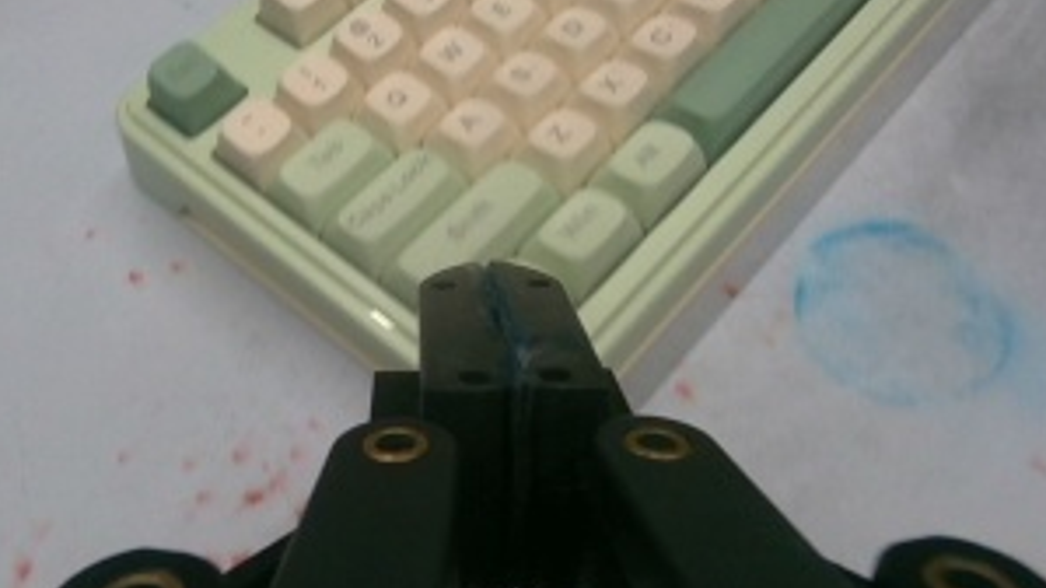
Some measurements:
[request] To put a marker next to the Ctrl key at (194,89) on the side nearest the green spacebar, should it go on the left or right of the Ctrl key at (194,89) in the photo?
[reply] right
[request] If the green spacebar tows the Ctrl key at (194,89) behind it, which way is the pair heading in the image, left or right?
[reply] right
